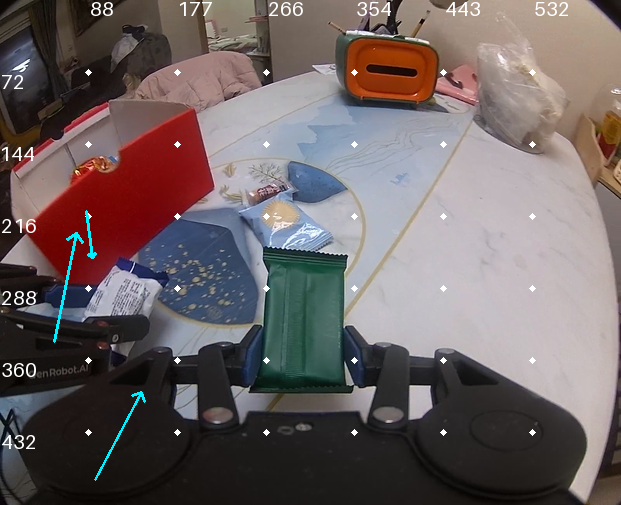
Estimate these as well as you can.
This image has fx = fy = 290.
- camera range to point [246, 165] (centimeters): 36.7
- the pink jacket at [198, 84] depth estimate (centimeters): 86.0
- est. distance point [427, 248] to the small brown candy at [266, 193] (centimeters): 17.6
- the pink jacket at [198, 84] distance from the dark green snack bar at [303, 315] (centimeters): 106.8
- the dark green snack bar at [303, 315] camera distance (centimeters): 14.5
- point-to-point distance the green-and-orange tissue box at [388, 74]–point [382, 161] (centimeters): 24.1
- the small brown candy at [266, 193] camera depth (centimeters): 30.2
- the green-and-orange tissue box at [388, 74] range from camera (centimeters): 44.7
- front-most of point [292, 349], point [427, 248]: point [292, 349]
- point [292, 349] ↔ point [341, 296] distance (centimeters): 3.9
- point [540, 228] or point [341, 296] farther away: point [540, 228]
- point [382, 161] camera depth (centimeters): 36.7
